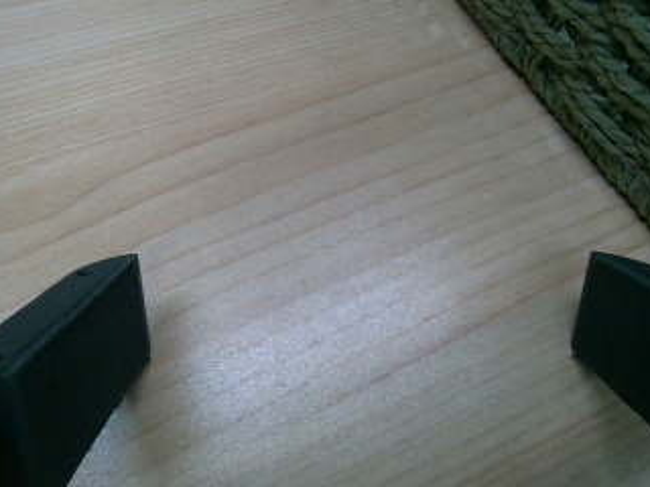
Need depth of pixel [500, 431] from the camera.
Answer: About 12.3cm.
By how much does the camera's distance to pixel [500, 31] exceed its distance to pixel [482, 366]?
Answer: Pixel [500, 31] is farther by 4.2cm.
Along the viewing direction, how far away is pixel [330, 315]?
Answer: Roughly 13.2cm from the viewpoint.
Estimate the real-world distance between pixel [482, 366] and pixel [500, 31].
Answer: About 12.7cm apart.
